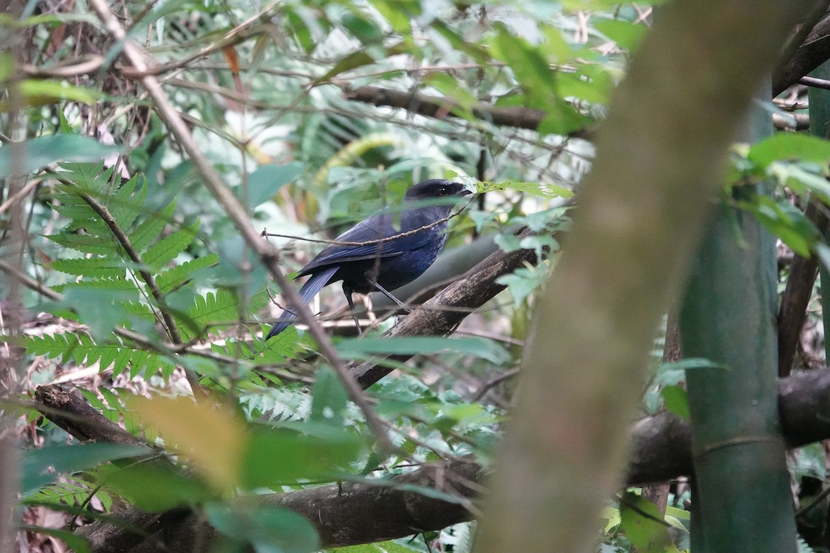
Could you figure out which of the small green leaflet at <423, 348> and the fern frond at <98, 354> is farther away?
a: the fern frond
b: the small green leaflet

a

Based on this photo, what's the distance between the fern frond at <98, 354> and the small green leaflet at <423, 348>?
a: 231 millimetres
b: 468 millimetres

b

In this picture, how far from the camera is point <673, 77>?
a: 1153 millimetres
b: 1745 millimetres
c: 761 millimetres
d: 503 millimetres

c

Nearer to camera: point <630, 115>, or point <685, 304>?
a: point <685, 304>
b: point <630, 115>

b

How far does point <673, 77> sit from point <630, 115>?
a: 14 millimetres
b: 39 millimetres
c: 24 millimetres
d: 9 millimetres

b

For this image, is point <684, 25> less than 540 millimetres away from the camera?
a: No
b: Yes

a

